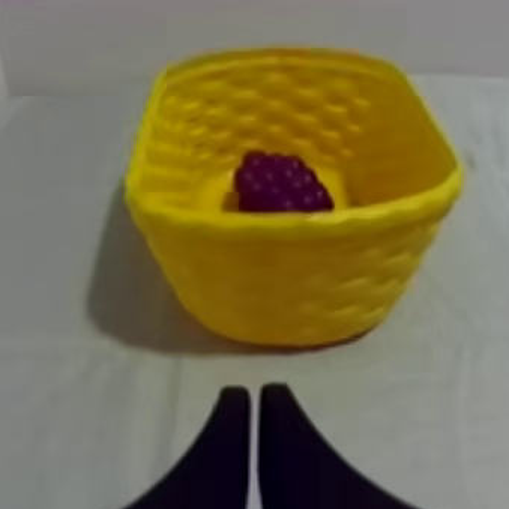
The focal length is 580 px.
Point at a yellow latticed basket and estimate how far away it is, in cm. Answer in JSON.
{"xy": [289, 280], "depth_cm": 31.0}
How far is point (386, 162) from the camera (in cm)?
43.9
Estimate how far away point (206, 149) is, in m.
0.484
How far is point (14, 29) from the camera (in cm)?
63.4
